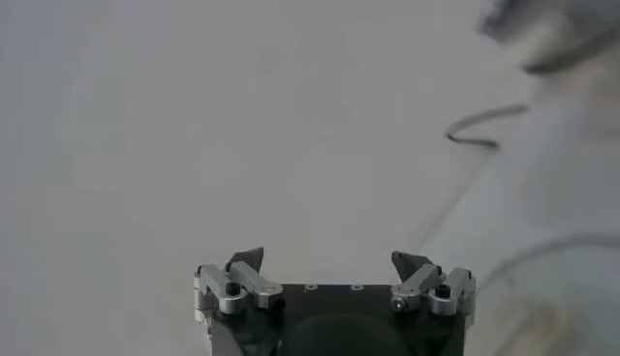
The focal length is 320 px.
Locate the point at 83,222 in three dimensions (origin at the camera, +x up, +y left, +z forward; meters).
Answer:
(-0.074, 0.435, 0.608)

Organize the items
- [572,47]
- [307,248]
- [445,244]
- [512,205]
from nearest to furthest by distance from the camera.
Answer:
1. [572,47]
2. [512,205]
3. [445,244]
4. [307,248]

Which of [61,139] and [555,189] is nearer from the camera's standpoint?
[555,189]

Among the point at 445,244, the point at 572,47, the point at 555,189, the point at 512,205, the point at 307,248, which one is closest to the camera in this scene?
the point at 572,47

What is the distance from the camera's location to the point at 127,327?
621 millimetres

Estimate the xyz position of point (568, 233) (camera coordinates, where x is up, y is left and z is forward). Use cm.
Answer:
(-5.6, -28.9, 35.5)

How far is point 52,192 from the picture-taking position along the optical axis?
0.60m

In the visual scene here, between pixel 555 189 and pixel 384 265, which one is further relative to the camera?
pixel 384 265

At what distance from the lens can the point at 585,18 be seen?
0.841 ft

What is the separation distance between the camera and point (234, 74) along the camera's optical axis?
62.1 centimetres

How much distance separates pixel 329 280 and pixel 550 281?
0.40m

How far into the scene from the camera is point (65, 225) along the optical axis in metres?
0.61

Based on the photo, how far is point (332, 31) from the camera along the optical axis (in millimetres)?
632

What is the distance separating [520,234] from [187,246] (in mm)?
563

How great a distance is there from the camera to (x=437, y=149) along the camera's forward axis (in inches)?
25.89

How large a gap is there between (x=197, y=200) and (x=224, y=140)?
0.423 ft

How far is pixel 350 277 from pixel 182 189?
37.9cm

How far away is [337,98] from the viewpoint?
638mm

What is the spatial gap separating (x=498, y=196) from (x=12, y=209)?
0.88m

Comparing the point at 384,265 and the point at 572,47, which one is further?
the point at 384,265

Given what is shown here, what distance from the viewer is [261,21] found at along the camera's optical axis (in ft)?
2.04

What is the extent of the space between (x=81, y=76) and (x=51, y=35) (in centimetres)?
9.7

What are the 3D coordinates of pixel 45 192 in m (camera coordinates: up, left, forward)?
(-0.017, 0.503, 0.600)
